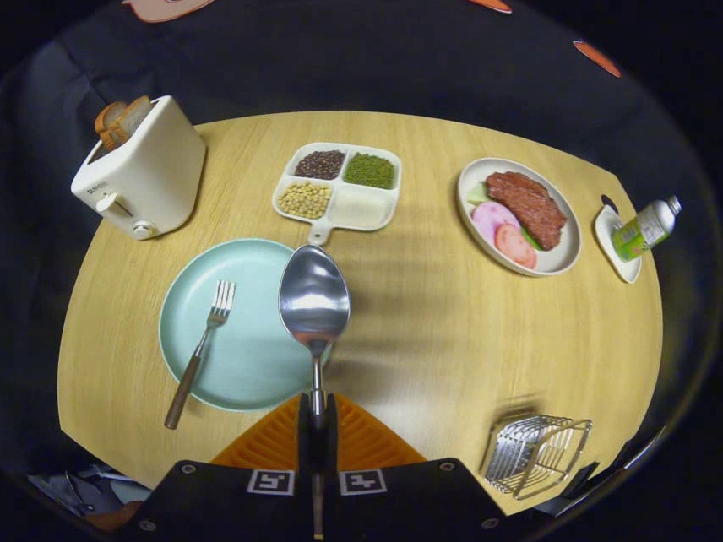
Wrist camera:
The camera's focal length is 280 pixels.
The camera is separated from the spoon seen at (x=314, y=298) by 15.2 centimeters.
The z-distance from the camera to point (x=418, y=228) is 34.1 centimeters.
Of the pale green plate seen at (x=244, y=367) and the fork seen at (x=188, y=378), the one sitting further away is the pale green plate.
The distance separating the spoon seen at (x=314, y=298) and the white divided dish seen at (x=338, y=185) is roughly 24.8 centimeters.
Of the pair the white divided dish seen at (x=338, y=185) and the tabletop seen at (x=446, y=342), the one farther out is the white divided dish.
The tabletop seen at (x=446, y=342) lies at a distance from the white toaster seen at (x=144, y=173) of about 40.9 centimeters.
